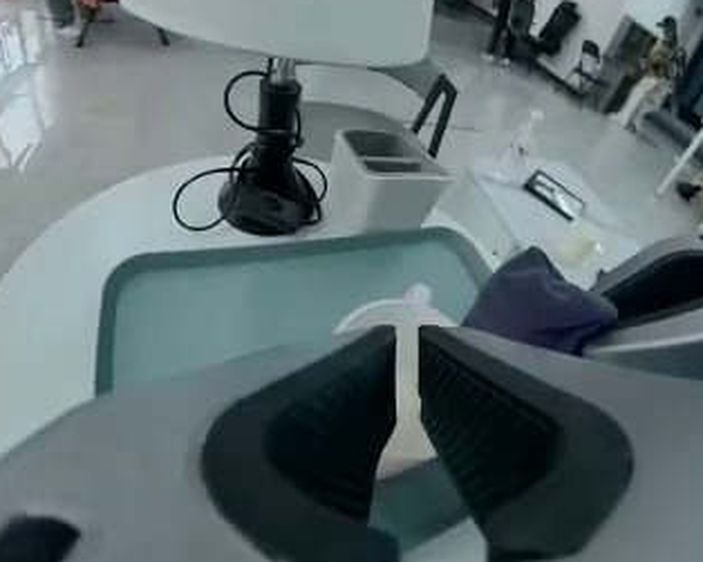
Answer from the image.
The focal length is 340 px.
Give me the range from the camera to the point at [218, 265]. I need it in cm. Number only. 29.5
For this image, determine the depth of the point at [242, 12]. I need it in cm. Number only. 11.4
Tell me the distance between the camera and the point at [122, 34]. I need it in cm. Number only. 164.3
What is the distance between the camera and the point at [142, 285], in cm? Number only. 26.5
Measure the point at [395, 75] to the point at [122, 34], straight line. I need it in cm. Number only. 204.1
